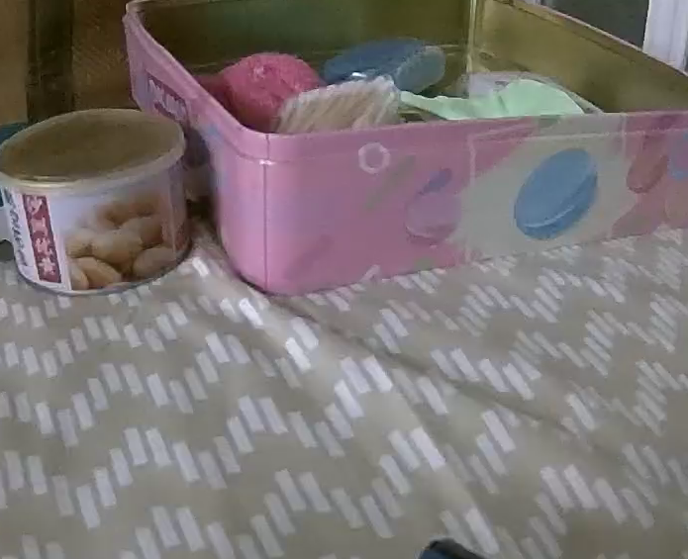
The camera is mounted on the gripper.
From the camera, how far is the tabletop at x=177, y=429 in inches? Reply in plain English.
Answer:
It's roughly 9.1 inches from the lens.
What is the depth separation between the open pink rectangular tin at x=435, y=202 and the pink fuzzy ball at x=266, y=85, the farther of the two in inches? Reply in plain English.
Answer:
The gap is 3.1 inches.
What's the camera's distance to the spot at x=82, y=282 in inches? Reply in plain English.
Answer:
Its depth is about 11.3 inches.
What is the true 3D distance from the spot at x=523, y=239 to the tabletop at x=177, y=429 in inches? Reply in plain English.
Answer:
Approximately 7.3 inches.
Find the distance between the pink fuzzy ball at x=266, y=85 and the open pink rectangular tin at x=435, y=202. (in inches) Reply in plain English.
Answer:
Roughly 5.2 inches in a straight line.
